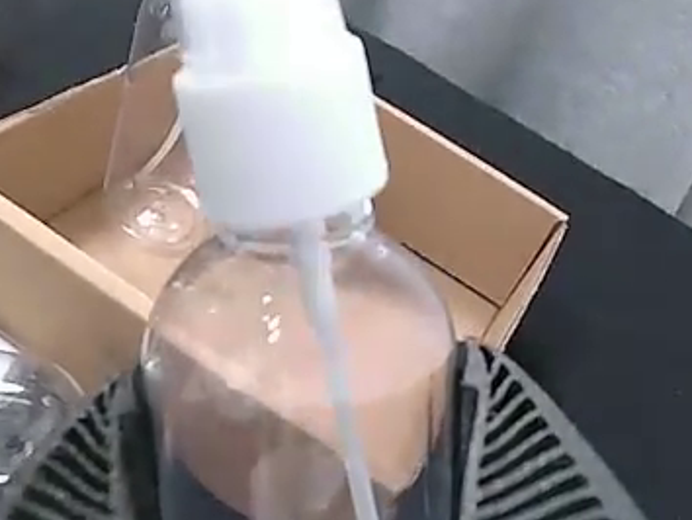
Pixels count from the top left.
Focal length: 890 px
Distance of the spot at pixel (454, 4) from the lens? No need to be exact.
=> Around 23 in.
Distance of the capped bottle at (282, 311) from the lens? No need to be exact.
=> Around 4 in.
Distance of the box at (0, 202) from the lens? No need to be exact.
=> Around 9 in.
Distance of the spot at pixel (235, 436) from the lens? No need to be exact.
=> Around 4 in.
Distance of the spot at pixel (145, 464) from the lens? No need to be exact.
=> Around 5 in.
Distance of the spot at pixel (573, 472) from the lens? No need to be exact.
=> Around 4 in.
